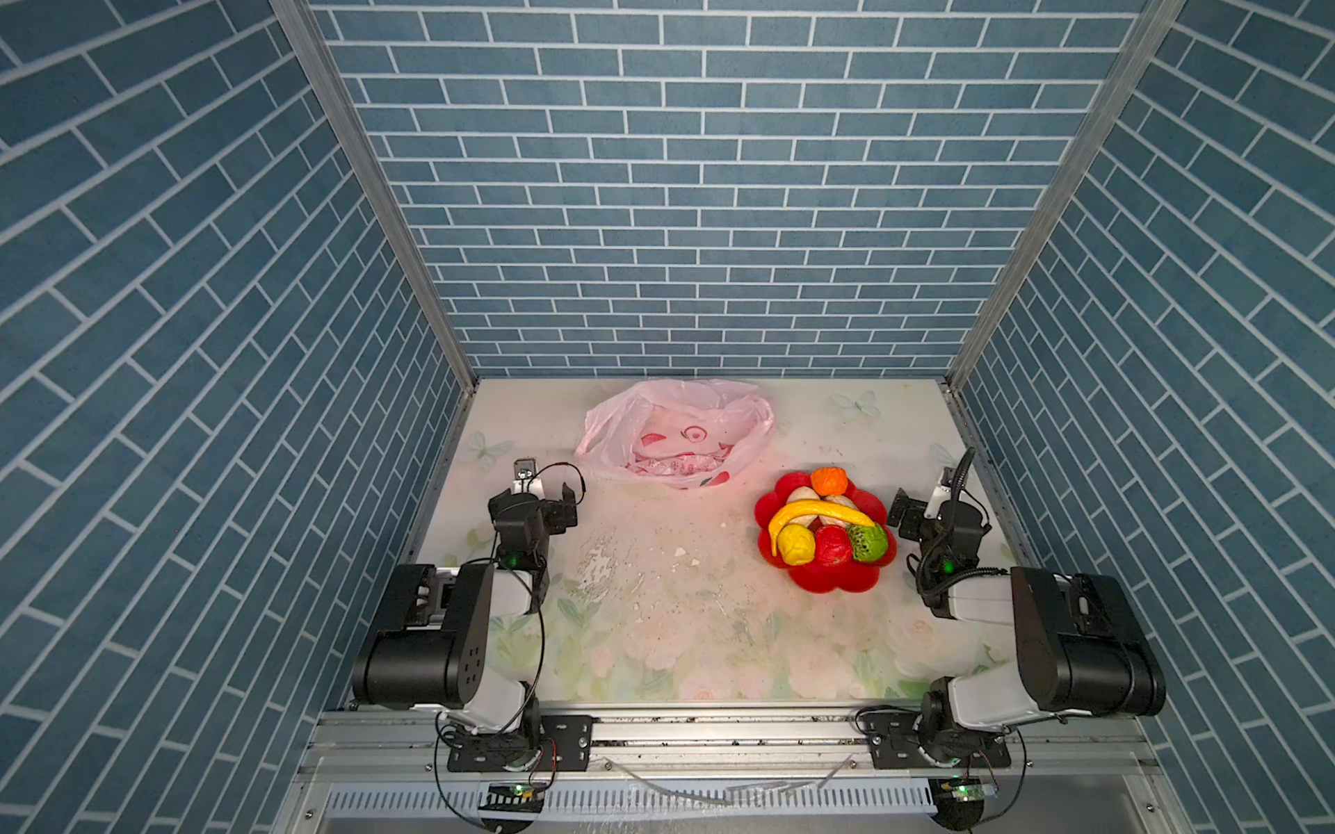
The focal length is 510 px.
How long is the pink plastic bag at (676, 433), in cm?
34.0
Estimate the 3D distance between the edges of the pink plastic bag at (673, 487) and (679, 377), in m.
0.22
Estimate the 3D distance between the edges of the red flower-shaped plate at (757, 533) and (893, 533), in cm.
23.9
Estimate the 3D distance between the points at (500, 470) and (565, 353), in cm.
32.2
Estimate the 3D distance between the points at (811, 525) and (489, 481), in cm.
65.7
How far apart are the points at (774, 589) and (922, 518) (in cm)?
27.9
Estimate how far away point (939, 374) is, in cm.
128.2
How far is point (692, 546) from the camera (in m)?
0.96
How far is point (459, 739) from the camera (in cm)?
74.9
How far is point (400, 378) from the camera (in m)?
0.99
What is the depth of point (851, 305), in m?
1.11
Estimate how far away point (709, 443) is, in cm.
111.8
